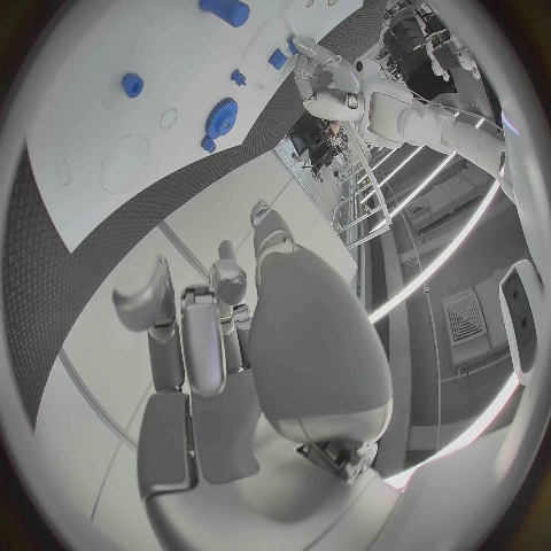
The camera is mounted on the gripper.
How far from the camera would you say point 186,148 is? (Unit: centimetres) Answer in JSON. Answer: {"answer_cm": 20.5}
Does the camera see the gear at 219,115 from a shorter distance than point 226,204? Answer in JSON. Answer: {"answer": true}
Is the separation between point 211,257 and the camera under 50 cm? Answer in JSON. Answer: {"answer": false}
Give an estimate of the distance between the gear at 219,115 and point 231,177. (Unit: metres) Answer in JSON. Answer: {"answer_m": 0.976}
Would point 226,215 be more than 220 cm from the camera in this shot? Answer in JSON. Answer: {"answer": false}
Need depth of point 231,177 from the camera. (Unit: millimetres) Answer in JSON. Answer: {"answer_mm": 1054}
